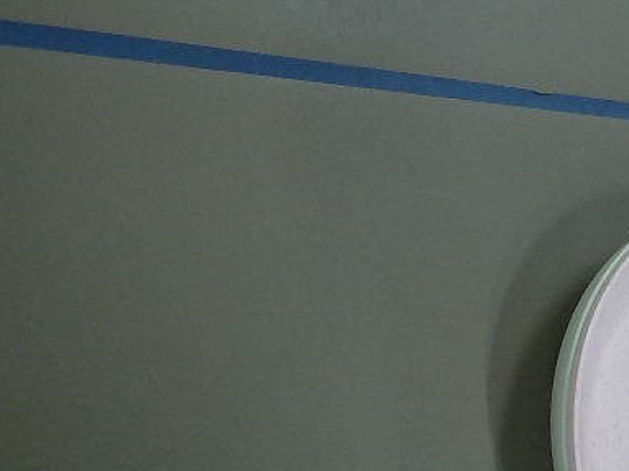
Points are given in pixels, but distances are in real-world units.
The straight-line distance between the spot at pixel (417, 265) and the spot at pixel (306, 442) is 0.098 m.
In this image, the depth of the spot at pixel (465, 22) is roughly 0.391 m.
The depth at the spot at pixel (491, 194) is 0.385 m.
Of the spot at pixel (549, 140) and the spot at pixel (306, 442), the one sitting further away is the spot at pixel (549, 140).
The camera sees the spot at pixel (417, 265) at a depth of 0.363 m.
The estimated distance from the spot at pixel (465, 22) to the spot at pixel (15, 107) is 0.222 m.
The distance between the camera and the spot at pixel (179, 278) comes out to 0.316 m.
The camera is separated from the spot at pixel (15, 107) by 0.298 m.
